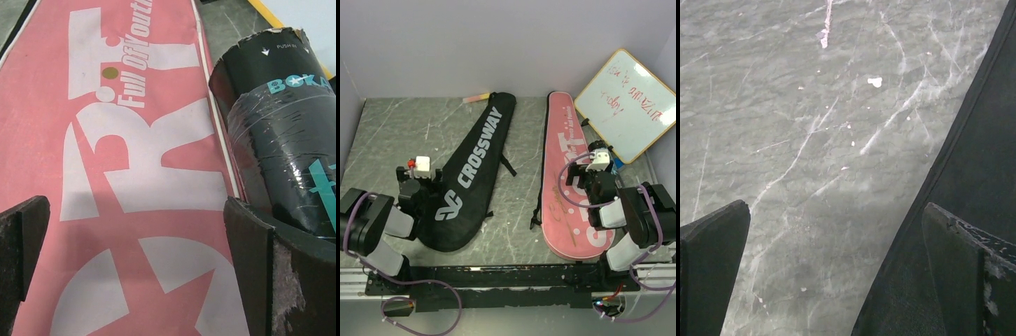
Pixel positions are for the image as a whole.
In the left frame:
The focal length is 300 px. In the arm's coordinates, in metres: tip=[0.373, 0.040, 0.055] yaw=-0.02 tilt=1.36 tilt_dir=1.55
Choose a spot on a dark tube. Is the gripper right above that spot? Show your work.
Dark tube: pixel (295, 147)
Going straight down, the gripper lands at: (138, 216)
Offset right in the image ≈ 0.077 m
Offset up in the image ≈ 0.024 m
Image right, in the arm's axes = (cos(yaw), sin(yaw)) = (cos(-0.02), sin(-0.02)) = (1.000, -0.020)
Image up, in the arm's axes = (-sin(yaw), cos(yaw)) = (0.020, 1.000)
Move = offset right · image right + offset up · image up = 0.077 · (1.000, -0.020) + 0.024 · (0.020, 1.000) = (0.077, 0.022) m
Target = tip + move = (0.373, 0.040) + (0.077, 0.022) = (0.450, 0.062) m
Length of the move = √(0.077² + 0.022²) = 0.080 m
Lined up (within 0.02 m)? 0.080 ≥ 0.02, so no
